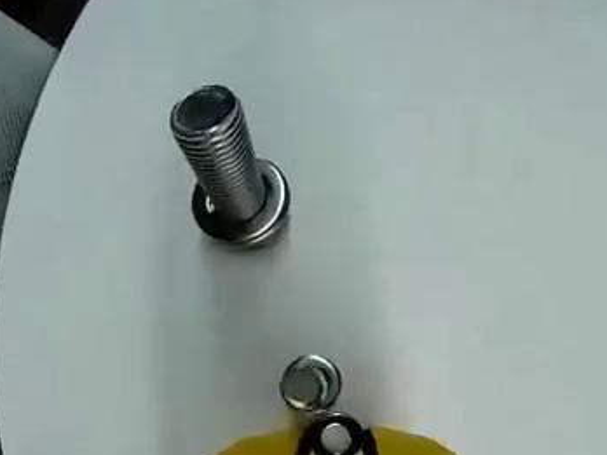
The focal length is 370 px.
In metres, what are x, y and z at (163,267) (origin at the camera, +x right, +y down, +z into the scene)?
(-0.058, 0.015, 0.144)

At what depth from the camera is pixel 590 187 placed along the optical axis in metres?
0.151

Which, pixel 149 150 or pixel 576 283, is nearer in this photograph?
pixel 576 283

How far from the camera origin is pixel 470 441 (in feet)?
0.358

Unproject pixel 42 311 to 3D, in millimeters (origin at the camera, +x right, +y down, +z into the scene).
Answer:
(-123, 35, 138)

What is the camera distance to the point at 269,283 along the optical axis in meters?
0.139

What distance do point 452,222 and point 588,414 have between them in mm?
107

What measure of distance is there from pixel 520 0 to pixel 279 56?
0.717ft

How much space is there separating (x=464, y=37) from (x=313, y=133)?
0.430ft

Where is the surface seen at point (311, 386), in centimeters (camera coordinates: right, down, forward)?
(0.2, 5.2, 11.3)

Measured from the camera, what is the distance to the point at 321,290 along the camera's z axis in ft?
0.448

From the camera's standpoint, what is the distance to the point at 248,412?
11.9 centimetres

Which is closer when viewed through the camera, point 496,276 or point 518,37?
point 496,276

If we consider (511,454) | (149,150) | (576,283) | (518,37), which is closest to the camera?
(511,454)

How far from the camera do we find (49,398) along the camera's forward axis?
0.399ft

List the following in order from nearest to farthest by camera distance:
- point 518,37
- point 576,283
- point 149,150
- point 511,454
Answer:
point 511,454, point 576,283, point 149,150, point 518,37

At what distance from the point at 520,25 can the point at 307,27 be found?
15.9 centimetres

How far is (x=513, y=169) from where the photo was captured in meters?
0.156

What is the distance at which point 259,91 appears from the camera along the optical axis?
0.180 metres

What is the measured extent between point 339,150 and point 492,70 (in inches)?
4.57

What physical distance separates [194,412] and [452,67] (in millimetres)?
215

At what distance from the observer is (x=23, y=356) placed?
129 mm
